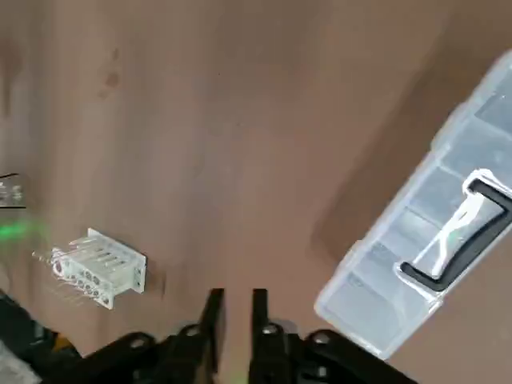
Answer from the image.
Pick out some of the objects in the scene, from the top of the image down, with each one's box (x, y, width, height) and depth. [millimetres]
- clear plastic organizer box: [315, 52, 197, 307], 335 mm
- small clear plastic part: [0, 174, 25, 35], 983 mm
- small clear plastic part: [38, 229, 108, 81], 717 mm

